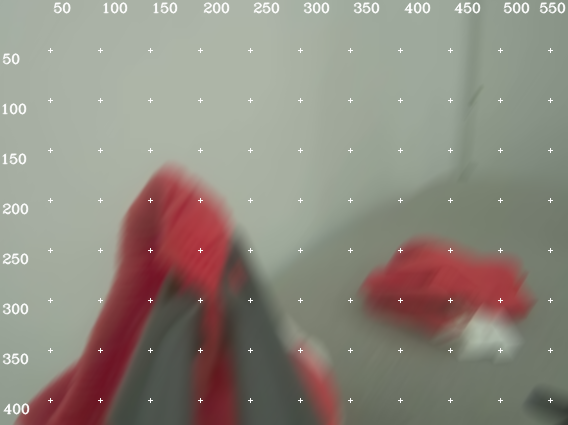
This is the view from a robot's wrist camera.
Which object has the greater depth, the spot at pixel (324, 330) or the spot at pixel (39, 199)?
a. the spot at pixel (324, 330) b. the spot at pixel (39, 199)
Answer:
a
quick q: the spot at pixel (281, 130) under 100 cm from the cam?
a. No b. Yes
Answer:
b
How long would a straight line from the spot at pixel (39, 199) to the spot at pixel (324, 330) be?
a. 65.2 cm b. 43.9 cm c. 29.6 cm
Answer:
b
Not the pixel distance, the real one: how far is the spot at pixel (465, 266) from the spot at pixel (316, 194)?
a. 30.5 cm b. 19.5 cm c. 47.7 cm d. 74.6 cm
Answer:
c
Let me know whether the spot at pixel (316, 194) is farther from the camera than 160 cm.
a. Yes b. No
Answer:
b
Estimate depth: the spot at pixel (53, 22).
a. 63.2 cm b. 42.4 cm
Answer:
b
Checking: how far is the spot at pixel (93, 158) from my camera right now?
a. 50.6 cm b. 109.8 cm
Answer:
a
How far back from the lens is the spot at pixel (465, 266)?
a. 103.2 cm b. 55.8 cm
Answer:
b
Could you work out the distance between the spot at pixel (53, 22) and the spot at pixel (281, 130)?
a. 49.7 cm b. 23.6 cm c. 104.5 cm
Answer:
a
